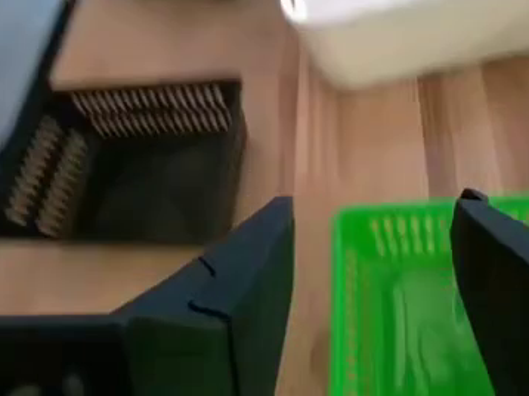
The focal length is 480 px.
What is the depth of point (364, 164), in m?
0.320
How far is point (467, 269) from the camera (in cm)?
9.4
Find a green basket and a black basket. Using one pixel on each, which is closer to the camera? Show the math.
Green basket: at (405, 352), depth ≈ 25.8 cm
Black basket: at (120, 175), depth ≈ 35.2 cm
Comparison: 25.8 < 35.2
Answer: green basket
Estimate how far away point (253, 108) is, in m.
0.363
